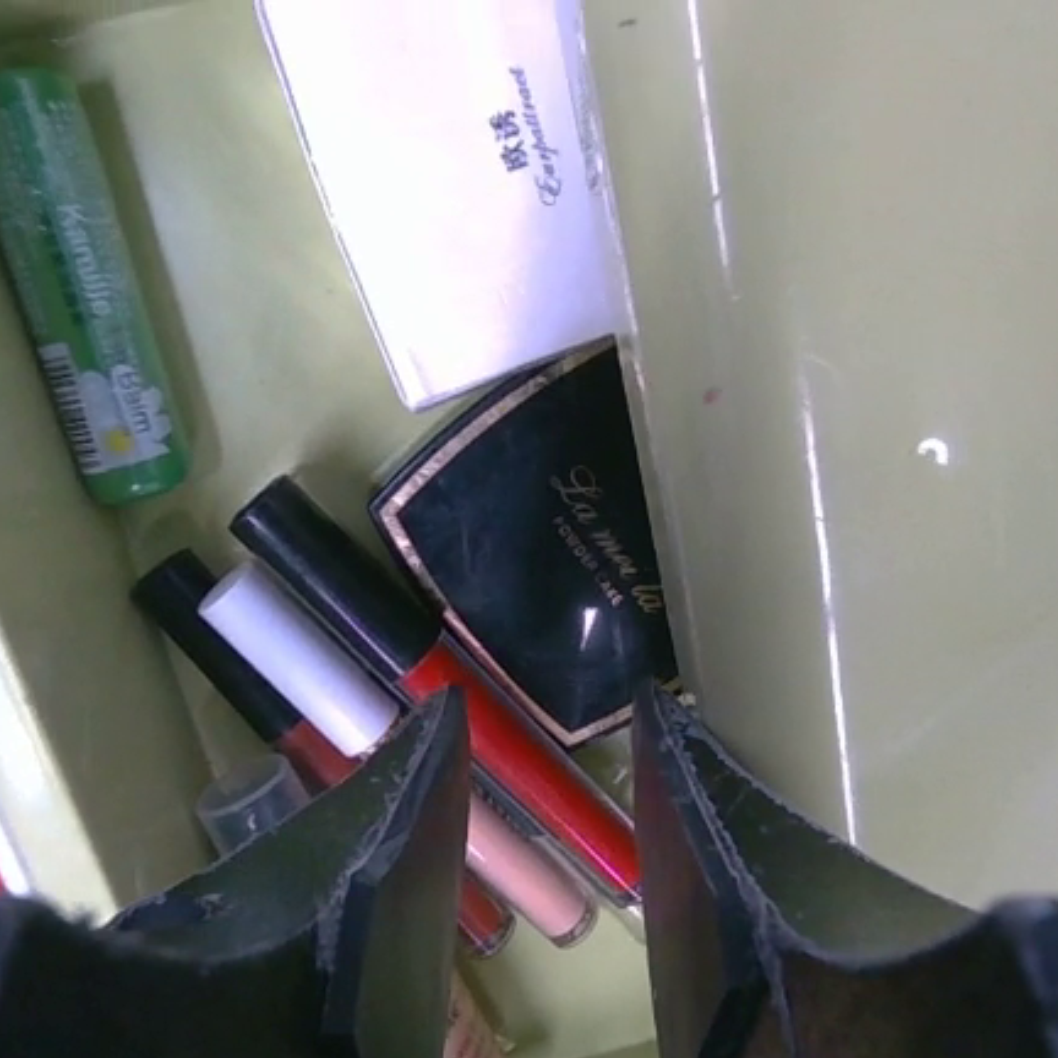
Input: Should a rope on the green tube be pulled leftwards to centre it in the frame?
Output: No.
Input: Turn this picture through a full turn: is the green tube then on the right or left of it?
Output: Left.
